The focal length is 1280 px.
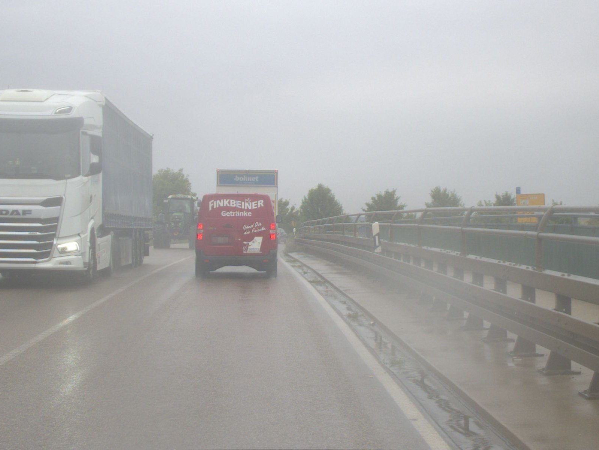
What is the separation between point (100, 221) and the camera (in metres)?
25.1

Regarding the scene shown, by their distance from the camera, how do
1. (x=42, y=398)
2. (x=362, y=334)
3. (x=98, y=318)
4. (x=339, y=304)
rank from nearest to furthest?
(x=42, y=398) < (x=362, y=334) < (x=98, y=318) < (x=339, y=304)

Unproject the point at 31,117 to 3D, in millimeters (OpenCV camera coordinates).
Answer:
(-5177, -2052, 24718)

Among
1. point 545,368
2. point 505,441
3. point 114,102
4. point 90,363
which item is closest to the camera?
point 505,441

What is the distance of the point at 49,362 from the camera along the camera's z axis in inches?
473

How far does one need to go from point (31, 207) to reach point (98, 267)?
1711 millimetres

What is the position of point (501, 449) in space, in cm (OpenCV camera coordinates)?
(123, 136, 786)

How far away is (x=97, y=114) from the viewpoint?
82.1 ft

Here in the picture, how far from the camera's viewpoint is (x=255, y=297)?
1094 inches

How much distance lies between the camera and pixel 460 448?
8128mm

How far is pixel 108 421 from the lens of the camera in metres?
8.81

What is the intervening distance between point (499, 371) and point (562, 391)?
4.42 feet

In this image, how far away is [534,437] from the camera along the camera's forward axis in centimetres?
789

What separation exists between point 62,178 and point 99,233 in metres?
1.32

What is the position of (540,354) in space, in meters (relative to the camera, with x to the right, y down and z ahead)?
(2.24, 1.19, 11.92)

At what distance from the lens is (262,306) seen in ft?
91.1

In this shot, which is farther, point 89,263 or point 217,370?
point 89,263

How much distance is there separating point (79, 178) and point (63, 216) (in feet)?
2.64

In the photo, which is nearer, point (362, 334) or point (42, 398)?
point (42, 398)

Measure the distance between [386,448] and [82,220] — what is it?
56.9 ft

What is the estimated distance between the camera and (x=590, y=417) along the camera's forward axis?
28.1 feet

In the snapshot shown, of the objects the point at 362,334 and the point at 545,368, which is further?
the point at 362,334

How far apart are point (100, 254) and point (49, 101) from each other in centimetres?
313
